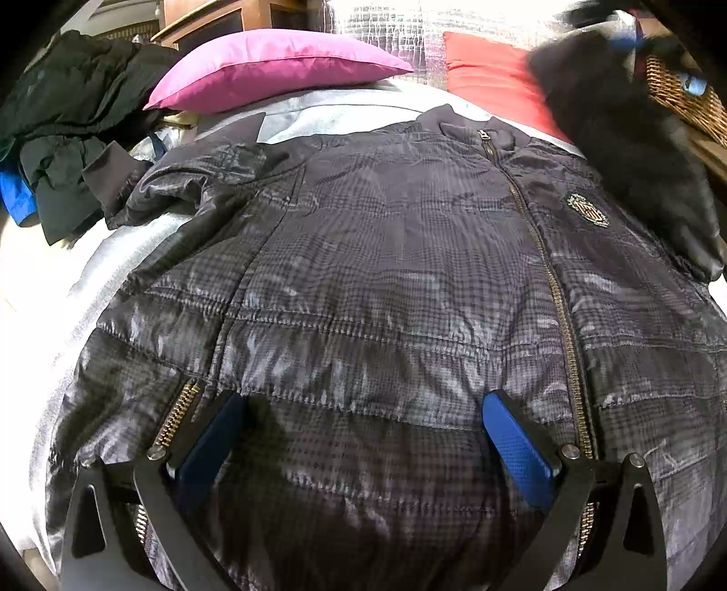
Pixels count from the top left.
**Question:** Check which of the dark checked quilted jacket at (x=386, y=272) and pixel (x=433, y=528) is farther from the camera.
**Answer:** dark checked quilted jacket at (x=386, y=272)

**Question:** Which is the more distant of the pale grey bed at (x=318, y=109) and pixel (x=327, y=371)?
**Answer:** pale grey bed at (x=318, y=109)

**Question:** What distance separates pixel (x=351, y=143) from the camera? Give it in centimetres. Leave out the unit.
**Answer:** 25.7

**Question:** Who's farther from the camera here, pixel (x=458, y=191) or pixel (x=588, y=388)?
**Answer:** pixel (x=458, y=191)

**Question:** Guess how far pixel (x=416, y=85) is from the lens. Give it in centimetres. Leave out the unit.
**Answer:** 40.6

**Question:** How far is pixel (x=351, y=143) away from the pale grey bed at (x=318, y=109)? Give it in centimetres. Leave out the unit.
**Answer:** 20.2

